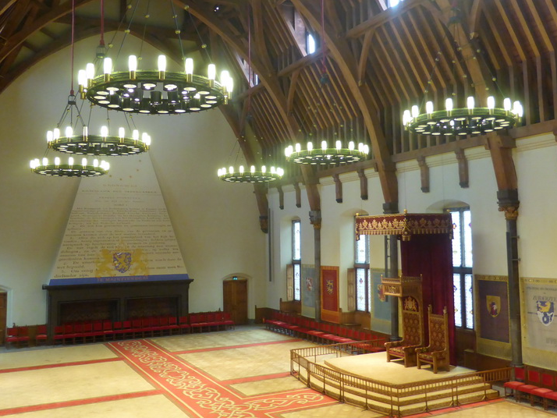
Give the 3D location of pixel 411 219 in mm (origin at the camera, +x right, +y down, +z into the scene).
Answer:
(2992, 231, 13089)

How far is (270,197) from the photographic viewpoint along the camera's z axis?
23.2 m

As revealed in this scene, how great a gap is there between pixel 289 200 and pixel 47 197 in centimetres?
849

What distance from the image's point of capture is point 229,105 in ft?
72.0

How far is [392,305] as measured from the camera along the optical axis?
15.9m

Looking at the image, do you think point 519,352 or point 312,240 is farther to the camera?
point 312,240

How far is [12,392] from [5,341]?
6.52 m

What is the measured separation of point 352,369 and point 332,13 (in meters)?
8.86

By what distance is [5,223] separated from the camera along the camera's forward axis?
19.1m

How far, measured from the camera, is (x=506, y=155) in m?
12.5

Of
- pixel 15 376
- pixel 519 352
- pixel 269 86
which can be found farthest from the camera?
pixel 269 86

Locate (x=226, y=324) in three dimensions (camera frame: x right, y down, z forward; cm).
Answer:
(-190, 424, 2171)

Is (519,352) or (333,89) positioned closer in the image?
(519,352)

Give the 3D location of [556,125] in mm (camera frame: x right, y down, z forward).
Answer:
(5533, -1653, 11432)

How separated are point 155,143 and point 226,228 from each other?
4223 millimetres

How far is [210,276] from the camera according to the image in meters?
22.2

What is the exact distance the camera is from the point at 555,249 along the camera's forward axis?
38.6 feet

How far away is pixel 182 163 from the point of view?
21.8 meters

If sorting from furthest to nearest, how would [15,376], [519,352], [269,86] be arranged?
[269,86] → [15,376] → [519,352]

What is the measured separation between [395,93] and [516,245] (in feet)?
16.8

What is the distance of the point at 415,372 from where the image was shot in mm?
12677

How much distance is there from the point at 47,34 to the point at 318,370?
1429 centimetres

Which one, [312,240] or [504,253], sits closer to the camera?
[504,253]
